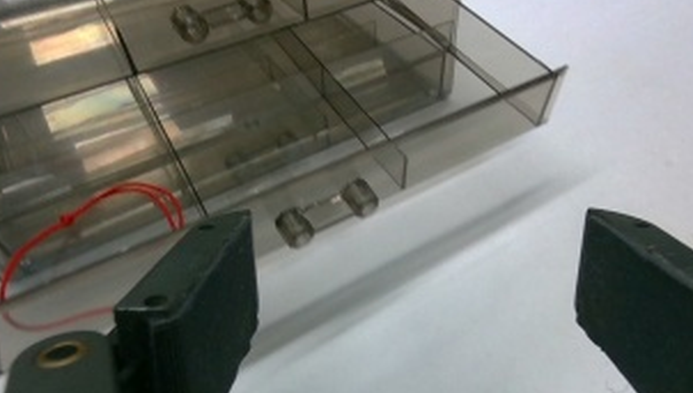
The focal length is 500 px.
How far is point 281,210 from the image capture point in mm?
169

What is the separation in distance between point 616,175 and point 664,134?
0.050 m

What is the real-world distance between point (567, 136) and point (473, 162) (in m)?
0.059

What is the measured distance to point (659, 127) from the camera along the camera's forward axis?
27.1 cm

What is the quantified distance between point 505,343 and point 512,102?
0.095 meters

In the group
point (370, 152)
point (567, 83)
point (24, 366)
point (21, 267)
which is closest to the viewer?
point (24, 366)

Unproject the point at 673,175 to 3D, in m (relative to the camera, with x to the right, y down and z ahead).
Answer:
(0.169, -0.011, 0.246)

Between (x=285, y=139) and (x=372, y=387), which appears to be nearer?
(x=372, y=387)

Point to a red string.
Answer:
[67, 219]

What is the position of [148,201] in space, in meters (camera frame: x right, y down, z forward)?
(-0.092, 0.002, 0.238)

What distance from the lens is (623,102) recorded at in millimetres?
289

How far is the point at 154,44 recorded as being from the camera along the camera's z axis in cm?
18.7

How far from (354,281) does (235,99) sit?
9.8 cm

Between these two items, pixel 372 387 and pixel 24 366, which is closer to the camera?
pixel 24 366

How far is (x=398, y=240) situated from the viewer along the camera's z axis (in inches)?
8.94

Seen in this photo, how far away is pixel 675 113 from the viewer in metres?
0.279

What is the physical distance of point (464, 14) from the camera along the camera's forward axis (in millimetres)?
233

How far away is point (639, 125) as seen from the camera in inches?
10.80
